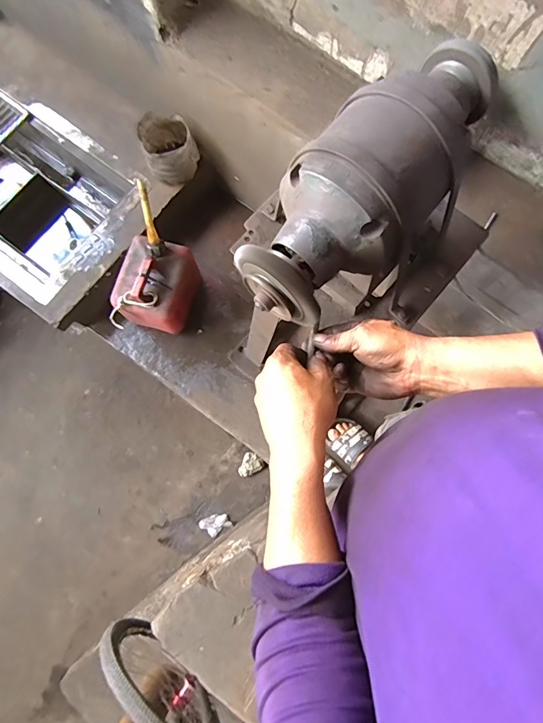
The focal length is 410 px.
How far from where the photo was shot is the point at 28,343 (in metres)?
2.211

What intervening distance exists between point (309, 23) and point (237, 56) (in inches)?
7.31

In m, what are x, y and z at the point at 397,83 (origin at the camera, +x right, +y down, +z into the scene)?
(0.137, -0.303, 0.445)

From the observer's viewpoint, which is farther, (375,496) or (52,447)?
(52,447)

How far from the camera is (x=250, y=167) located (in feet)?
4.084

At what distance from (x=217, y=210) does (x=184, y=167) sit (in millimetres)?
234

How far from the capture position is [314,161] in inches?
17.11

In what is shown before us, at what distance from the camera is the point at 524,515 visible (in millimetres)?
203

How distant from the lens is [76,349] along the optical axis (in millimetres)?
2229

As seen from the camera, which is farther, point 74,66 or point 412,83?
point 74,66

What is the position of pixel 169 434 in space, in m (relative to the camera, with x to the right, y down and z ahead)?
(-0.526, 0.374, 2.149)

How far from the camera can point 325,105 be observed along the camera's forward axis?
3.210 ft

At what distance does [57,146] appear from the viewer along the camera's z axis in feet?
4.851

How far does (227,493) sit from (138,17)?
1819 millimetres

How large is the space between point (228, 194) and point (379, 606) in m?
1.466

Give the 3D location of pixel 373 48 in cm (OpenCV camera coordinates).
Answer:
(22.4, -68.5, 89.6)

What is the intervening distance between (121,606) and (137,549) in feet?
0.868

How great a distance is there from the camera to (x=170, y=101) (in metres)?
1.264

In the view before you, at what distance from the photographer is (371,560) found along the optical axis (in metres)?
0.280

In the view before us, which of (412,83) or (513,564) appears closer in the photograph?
(513,564)

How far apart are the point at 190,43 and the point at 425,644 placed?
4.184 feet

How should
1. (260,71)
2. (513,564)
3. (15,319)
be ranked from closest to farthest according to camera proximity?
(513,564)
(260,71)
(15,319)

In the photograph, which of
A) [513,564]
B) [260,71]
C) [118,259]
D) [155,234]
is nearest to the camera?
[513,564]
